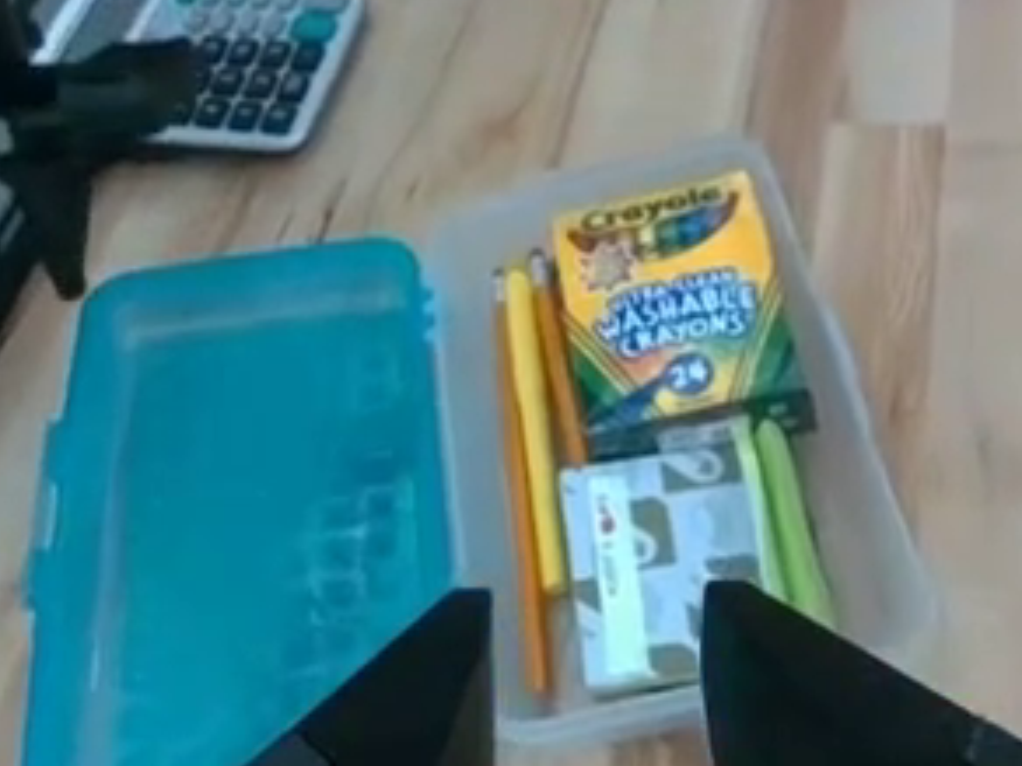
Between the crayon box and the grey calculator, the one lying at greater depth is the grey calculator.
